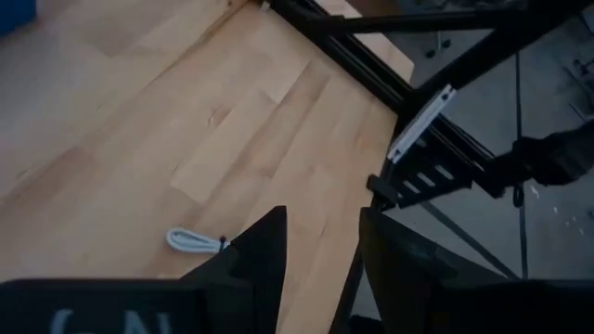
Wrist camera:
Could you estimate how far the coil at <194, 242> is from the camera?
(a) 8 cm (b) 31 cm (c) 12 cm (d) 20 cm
b
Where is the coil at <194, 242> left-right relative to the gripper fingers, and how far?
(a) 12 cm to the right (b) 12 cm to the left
b
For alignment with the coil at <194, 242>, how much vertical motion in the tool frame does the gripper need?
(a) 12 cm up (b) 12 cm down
b
